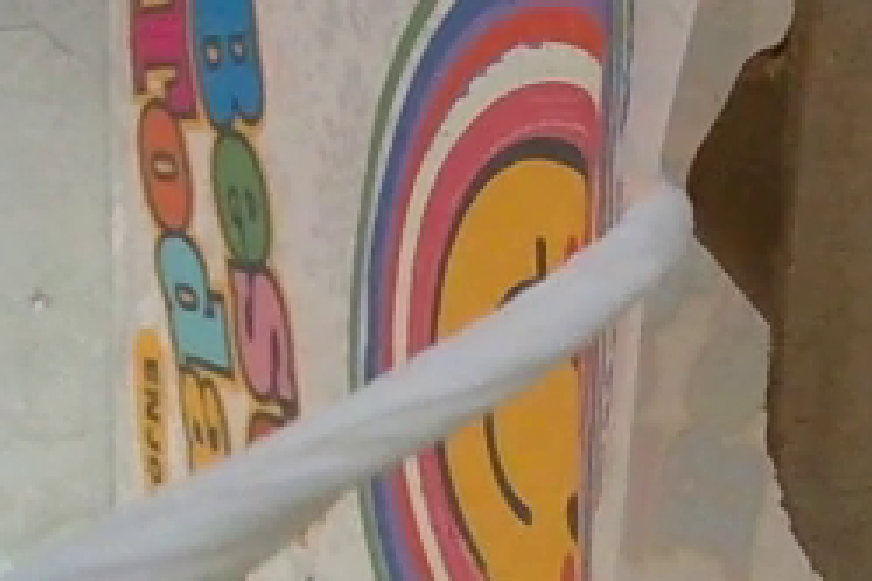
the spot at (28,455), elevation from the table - 0 inches
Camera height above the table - 13 inches
